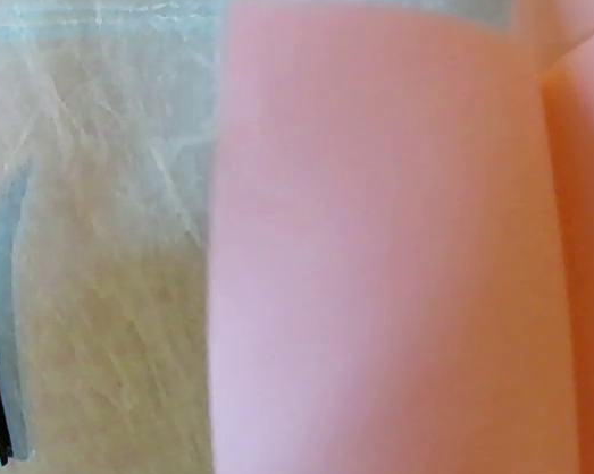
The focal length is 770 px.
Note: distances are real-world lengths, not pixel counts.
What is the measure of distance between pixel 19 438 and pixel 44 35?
22.0 centimetres

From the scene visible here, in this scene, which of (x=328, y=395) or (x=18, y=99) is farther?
(x=18, y=99)

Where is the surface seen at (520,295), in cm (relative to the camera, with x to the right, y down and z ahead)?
(2.6, 0.7, 8.6)

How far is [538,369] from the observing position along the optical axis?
8.5 cm

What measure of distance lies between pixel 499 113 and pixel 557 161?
0.033 ft

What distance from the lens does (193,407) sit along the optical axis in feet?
0.61

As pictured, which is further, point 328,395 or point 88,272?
point 88,272

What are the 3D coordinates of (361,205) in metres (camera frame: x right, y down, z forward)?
(0.008, -0.004, 0.092)

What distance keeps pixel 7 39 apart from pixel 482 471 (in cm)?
28.5

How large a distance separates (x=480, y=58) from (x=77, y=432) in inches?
9.24

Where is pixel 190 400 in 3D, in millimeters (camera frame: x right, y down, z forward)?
(-27, 41, 187)

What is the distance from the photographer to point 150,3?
0.593 feet

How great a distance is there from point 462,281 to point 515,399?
1.5 cm

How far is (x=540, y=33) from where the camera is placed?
0.09 m

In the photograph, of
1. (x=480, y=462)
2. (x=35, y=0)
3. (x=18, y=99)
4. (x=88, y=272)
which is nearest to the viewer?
(x=480, y=462)

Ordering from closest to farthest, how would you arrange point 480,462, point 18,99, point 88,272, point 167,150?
point 480,462
point 167,150
point 88,272
point 18,99

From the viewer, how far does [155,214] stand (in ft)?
0.62

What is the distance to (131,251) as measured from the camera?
0.676ft

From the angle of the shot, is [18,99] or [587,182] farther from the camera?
[18,99]

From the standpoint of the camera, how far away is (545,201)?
8.7 centimetres

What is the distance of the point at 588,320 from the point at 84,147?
0.584ft

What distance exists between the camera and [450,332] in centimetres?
8.7

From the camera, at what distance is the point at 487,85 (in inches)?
3.50
